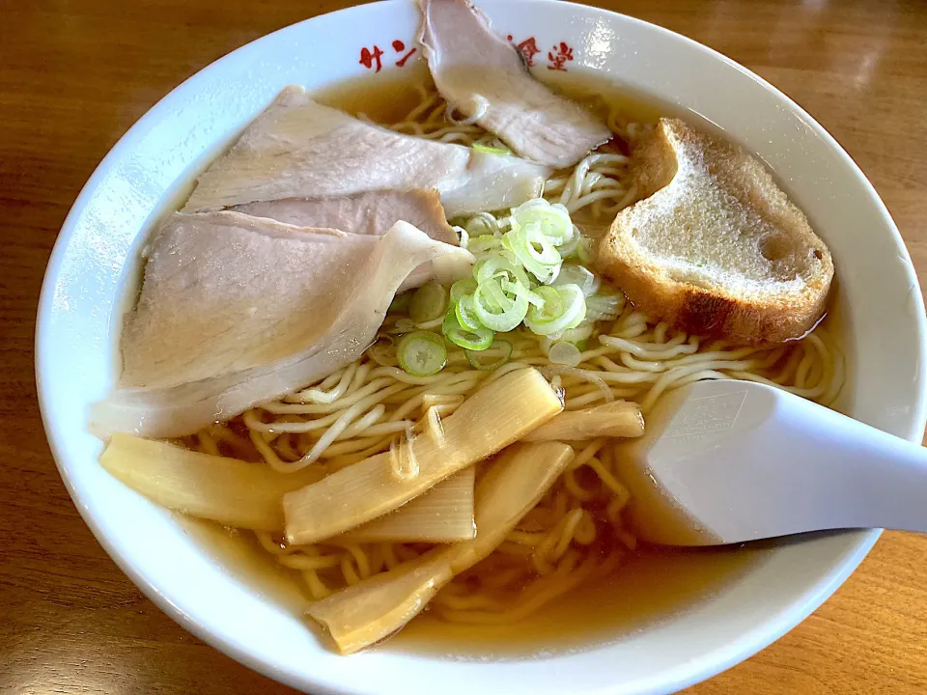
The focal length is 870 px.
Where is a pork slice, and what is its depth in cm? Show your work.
Position in the image: (253, 314)
Endpoints: (94, 406), (427, 236)
Size in pixels = √((427 - 94)² + (406 - 236)²) = 374 px
Real size ≈ 8.4 cm
Distance = focal length · real size / size in pixels = 870 · 8.4 / 374 = 19.5 cm
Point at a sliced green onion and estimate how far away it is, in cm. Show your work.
Position in the image: (557, 310)
Endpoints: (528, 327), (582, 295)
Size in pixels = √((582 - 528)² + (327 - 295)²) = 63 px
Real size ≈ 1.4 cm
Distance = focal length · real size / size in pixels = 870 · 1.4 / 63 = 19.3 cm
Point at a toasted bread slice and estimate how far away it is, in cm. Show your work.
Position in the image: (715, 242)
Endpoints: (633, 157), (811, 327)
Size in pixels = √((811 - 633)² + (327 - 157)²) = 246 px
Real size ≈ 5.9 cm
Distance = focal length · real size / size in pixels = 870 · 5.9 / 246 = 20.9 cm
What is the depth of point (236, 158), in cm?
22.1
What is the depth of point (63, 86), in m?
0.252
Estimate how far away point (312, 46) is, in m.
0.231
